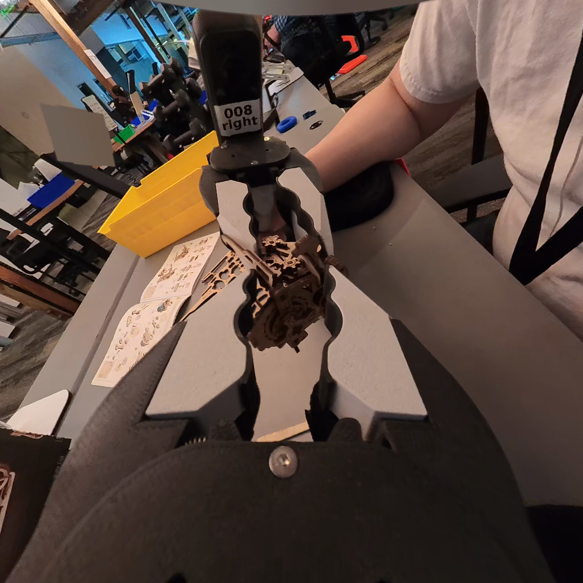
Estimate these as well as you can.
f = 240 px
**Work out how far the yellow bin at [164, 205] is from the camera's viewpoint. (in cm)**
approx. 48.6 centimeters

**Could you check if the cut-out wooden parts sheet at [220, 277] is closer to the camera than 93 centimeters? (yes/no)**
yes

**From this vantage point, how far off is the open instruction booklet at [158, 299]? (in cm)**
approx. 43.2 centimeters

**Do you think the brown wooden model at [285, 302] or the grey table at [441, 315] is closer to the camera?**
the brown wooden model

**Can you tell if point [558, 350] is closer to the camera than the white shirt at [504, 94]? (yes/no)**
yes

